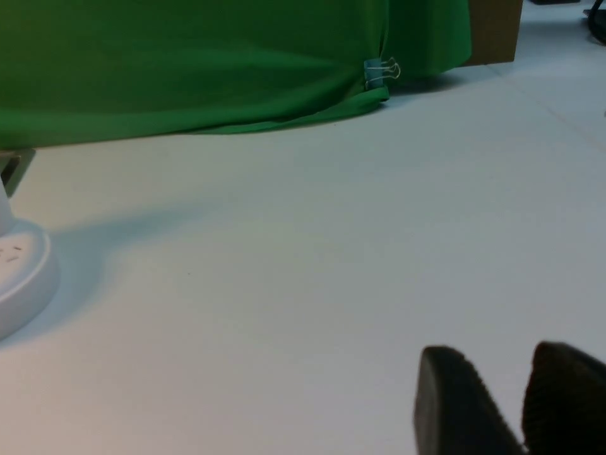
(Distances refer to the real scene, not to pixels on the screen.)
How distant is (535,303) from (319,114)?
34.1 cm

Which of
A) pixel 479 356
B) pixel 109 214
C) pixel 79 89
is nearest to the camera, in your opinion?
pixel 479 356

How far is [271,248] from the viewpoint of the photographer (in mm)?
427

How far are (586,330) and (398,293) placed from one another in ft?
0.359

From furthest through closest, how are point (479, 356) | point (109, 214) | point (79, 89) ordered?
point (79, 89) → point (109, 214) → point (479, 356)

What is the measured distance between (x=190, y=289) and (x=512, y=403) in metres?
0.212

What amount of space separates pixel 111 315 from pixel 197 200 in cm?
15.3

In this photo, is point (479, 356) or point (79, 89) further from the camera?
point (79, 89)

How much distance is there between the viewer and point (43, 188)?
1.743 ft

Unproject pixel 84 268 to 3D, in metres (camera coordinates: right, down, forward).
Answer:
(-0.161, 0.030, 0.418)

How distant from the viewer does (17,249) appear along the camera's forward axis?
1.282ft

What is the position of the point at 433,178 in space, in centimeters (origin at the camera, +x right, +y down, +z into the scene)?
(11.4, -4.3, 50.4)

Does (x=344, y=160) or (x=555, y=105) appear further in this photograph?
(x=555, y=105)

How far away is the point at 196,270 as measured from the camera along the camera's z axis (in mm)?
406

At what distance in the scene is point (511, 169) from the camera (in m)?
0.508

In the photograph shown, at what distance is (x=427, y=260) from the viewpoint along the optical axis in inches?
15.87

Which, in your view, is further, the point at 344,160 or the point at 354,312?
the point at 344,160

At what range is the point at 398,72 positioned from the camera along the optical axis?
64.7cm

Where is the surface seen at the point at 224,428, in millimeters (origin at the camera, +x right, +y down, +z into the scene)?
(-40, 102, 288)

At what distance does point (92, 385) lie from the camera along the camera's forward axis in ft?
1.044

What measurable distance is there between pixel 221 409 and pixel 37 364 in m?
0.122

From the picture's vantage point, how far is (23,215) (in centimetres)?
49.0

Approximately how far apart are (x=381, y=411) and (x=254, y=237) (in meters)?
0.187
